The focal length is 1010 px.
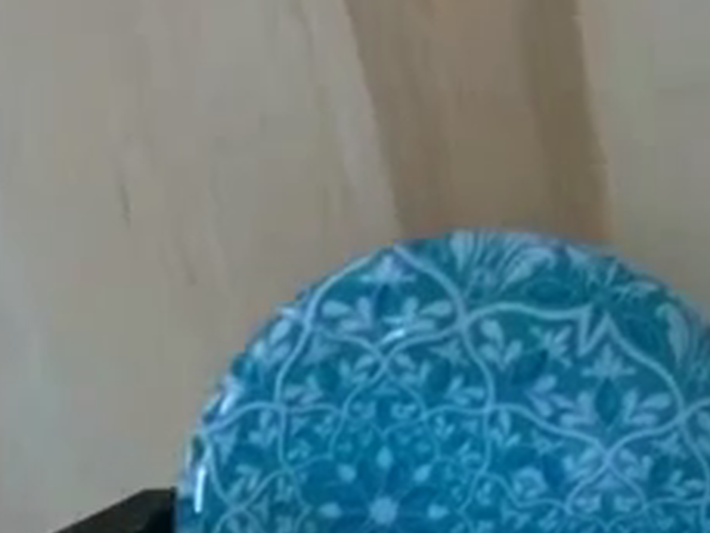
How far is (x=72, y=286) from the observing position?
0.463 feet

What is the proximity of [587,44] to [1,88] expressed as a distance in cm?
8.0

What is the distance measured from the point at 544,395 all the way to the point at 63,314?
0.074 m

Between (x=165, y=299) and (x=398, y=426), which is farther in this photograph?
(x=165, y=299)

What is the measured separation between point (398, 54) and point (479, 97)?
0.013 meters

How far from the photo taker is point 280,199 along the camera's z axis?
0.464 feet

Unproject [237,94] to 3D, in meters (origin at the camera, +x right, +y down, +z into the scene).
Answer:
(-0.016, -0.023, 0.143)

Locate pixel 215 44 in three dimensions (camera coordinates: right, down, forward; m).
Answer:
(-0.019, -0.030, 0.143)

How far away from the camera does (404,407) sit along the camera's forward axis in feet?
0.310

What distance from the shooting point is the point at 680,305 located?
9.6 centimetres

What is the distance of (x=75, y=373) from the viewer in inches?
5.53

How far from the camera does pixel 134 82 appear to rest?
14.3 centimetres

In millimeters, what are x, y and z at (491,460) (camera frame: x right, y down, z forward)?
(13, 18, 94)

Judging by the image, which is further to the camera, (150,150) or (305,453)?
(150,150)

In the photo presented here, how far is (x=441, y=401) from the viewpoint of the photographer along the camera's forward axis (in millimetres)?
94

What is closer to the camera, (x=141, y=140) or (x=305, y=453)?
(x=305, y=453)

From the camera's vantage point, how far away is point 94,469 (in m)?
0.139

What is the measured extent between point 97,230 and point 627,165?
0.242ft

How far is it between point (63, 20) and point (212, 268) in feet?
0.127

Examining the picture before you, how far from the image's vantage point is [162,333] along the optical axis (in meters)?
0.141
